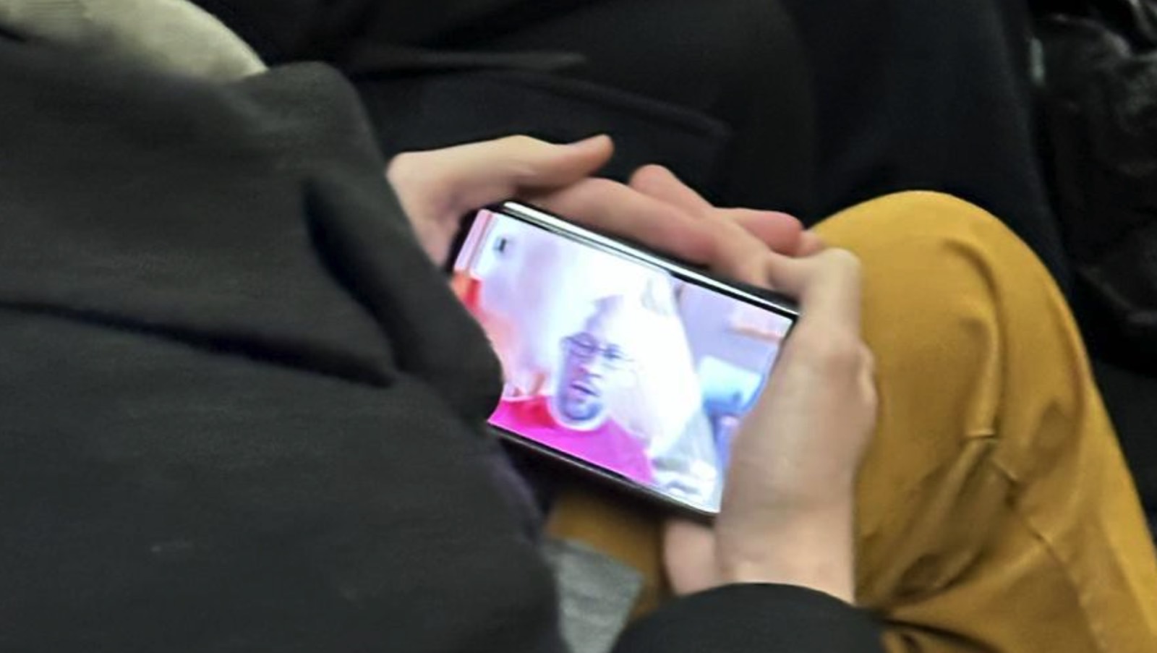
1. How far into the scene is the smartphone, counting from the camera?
About 34.4 in
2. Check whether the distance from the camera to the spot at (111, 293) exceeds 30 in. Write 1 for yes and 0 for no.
0
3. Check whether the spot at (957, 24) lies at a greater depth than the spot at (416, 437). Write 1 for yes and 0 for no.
1
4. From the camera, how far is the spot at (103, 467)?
About 23.7 in
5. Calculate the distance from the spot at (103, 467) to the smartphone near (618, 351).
About 12.1 in
